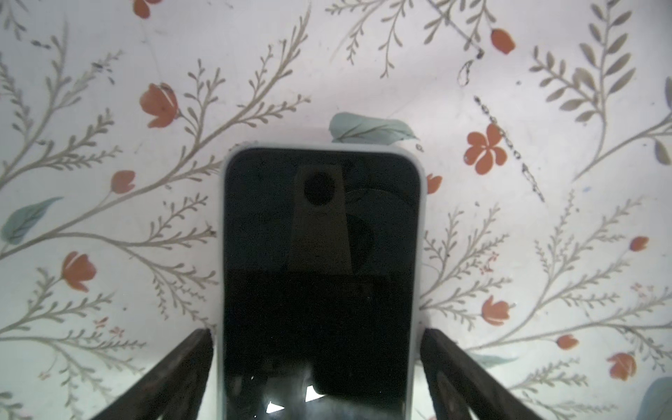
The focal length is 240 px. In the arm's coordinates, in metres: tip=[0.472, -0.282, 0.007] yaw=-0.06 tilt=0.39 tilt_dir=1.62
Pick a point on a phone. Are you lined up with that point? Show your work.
Phone: at (285, 337)
Spot straight below the gripper: (320, 341)
Error right in the picture ≈ -0.013 m
Error up in the picture ≈ 0.008 m
Picture right, in the arm's axes = (cos(yaw), sin(yaw)) = (cos(-0.06), sin(-0.06)) = (0.998, -0.060)
Picture up, in the arm's axes = (-sin(yaw), cos(yaw)) = (0.060, 0.998)
Move = error right * picture right + error up * picture up = -0.013 * (0.998, -0.060) + 0.008 * (0.060, 0.998) = (-0.012, 0.009) m
New position = tip + move = (0.472, -0.282) + (-0.012, 0.009) = (0.460, -0.273) m
Distance to move = sqrt((-0.012)^2 + 0.009^2) = 0.015 m
Lined up (within 0.02 m)? 0.015 < 0.02, so yes
